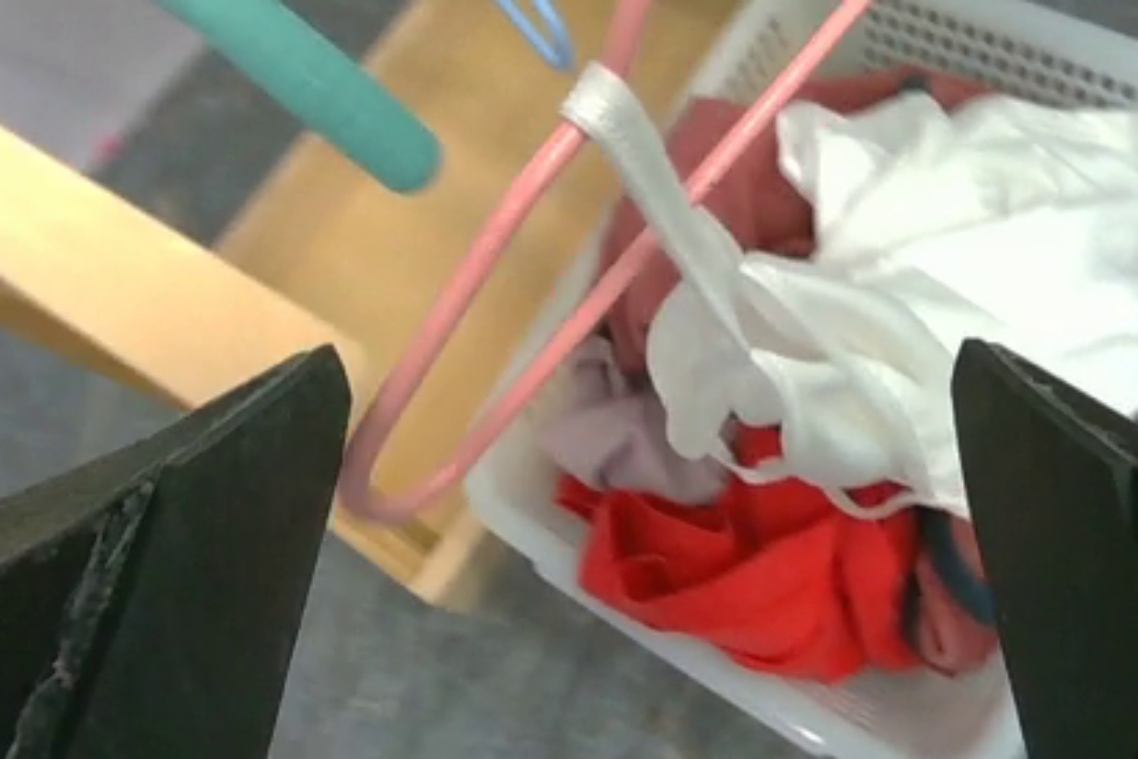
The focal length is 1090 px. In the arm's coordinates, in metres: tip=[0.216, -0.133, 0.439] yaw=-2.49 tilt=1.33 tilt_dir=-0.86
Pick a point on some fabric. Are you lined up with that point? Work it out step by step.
Fabric: pixel (794, 583)
Where the gripper would land if it went straight down: (818, 615)
Error right in the picture ≈ -0.008 m
Error up in the picture ≈ 0.011 m
Picture right, in the arm's axes = (cos(yaw), sin(yaw)) = (cos(-2.49), sin(-2.49)) = (-0.795, -0.606)
Picture up, in the arm's axes = (-sin(yaw), cos(yaw)) = (0.606, -0.795)
Move = error right × picture right + error up × picture up = -0.008 × (-0.795, -0.606) + 0.011 × (0.606, -0.795) = (0.013, -0.004) m
Goal = tip + move = (0.216, -0.133) + (0.013, -0.004) = (0.229, -0.137) m
Distance to move = √(0.013² + (-0.004)²) = 0.014 m
Lined up (within 0.02 m)? 0.014 < 0.02, so yes
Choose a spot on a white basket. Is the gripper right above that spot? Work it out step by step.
White basket: pixel (934, 741)
Where the gripper would land if it went straight down: (818, 615)
Error right in the picture ≈ 0.042 m
Error up in the picture ≈ -0.046 m
Picture right, in the arm's axes = (cos(yaw), sin(yaw)) = (cos(-2.49), sin(-2.49)) = (-0.795, -0.606)
Picture up, in the arm's axes = (-sin(yaw), cos(yaw)) = (0.606, -0.795)
Move = error right × picture right + error up × picture up = 0.042 × (-0.795, -0.606) + (-0.046) × (0.606, -0.795) = (-0.061, 0.011) m
Goal = tip + move = (0.216, -0.133) + (-0.061, 0.011) = (0.155, -0.122) m
Distance to move = √((-0.061)² + 0.011²) = 0.062 m
Lined up (within 0.02 m)? 0.062 ≥ 0.02, so no
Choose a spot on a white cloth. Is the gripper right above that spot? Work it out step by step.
White cloth: pixel (1015, 224)
Where the gripper would land if it went straight down: (818, 615)
Error right in the picture ≈ 0.094 m
Error up in the picture ≈ 0.152 m
Picture right, in the arm's axes = (cos(yaw), sin(yaw)) = (cos(-2.49), sin(-2.49)) = (-0.795, -0.606)
Picture up, in the arm's axes = (-sin(yaw), cos(yaw)) = (0.606, -0.795)
Move = error right × picture right + error up × picture up = 0.094 × (-0.795, -0.606) + 0.152 × (0.606, -0.795) = (0.017, -0.178) m
Goal = tip + move = (0.216, -0.133) + (0.017, -0.178) = (0.233, -0.311) m
Distance to move = √(0.017² + (-0.178)²) = 0.179 m
Lined up (within 0.02 m)? 0.179 ≥ 0.02, so no
